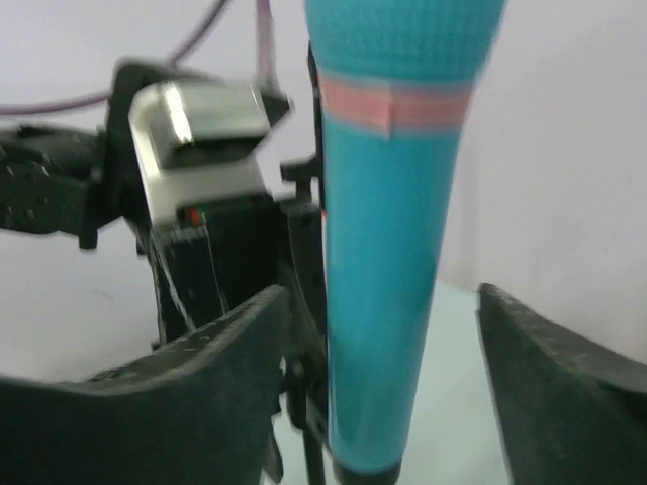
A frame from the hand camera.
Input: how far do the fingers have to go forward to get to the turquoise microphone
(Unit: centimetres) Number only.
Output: 0.5
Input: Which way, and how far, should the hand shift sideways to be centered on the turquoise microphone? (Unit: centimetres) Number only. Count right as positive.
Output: 0.4
